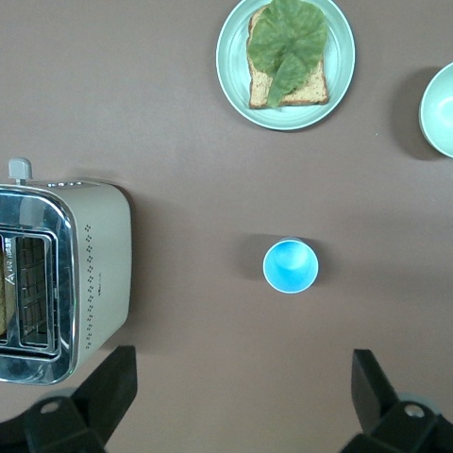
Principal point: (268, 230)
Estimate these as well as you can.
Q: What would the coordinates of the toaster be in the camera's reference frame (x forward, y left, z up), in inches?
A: [16.7, 9.4, -0.1]
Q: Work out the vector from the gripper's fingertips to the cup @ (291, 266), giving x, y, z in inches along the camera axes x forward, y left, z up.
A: [16.9, -1.9, 0.2]
